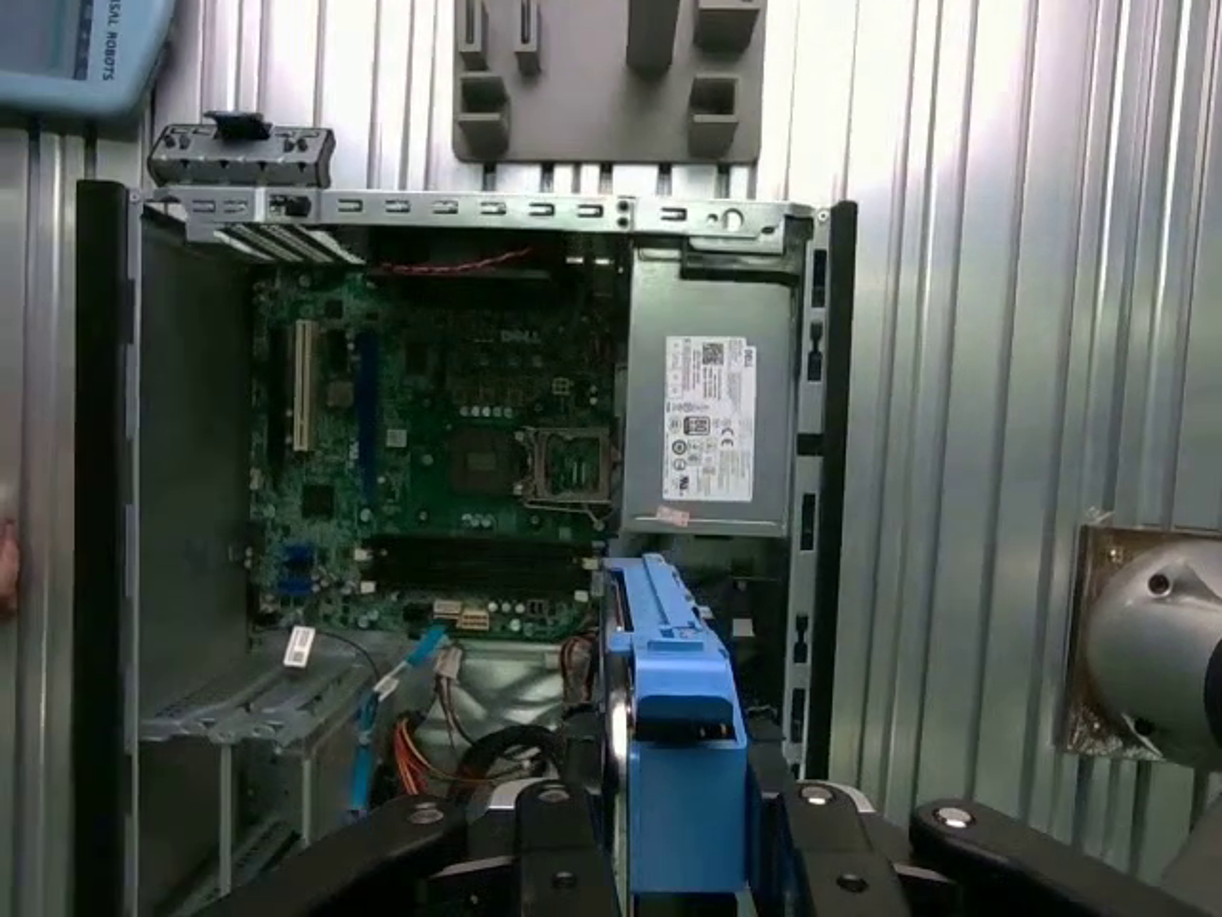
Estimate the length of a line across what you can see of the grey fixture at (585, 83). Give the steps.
True span: about 20.1 cm
Edge pixels: (455, 83), (762, 83)
Span in the image = 762 - 455 = 307 px
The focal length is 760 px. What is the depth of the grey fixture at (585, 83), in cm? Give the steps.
Distance = focal length * true span / span in the image = 760 * 20.1 / 307 = 49.8 cm
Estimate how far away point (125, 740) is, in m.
0.36
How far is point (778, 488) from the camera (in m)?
0.36
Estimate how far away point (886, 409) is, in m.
0.51
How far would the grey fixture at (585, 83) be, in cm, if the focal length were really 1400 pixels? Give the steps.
Distance = focal length * true span / span in the image = 1400 * 20.1 / 307 = 91.7 cm
